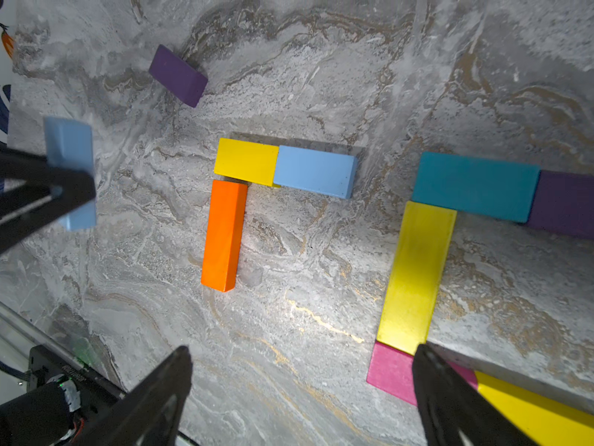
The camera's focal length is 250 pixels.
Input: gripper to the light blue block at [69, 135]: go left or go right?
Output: Left
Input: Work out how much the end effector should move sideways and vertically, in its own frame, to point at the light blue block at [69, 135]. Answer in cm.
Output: Left by 14.8 cm and up by 6.2 cm
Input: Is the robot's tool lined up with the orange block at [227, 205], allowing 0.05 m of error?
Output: No
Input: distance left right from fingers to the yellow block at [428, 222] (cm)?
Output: Right by 7.5 cm
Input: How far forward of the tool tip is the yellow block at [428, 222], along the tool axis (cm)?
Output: 7.6 cm
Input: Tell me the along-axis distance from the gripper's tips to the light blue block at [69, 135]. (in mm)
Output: 95 mm
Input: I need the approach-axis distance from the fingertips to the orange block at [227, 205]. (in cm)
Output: 13.5 cm
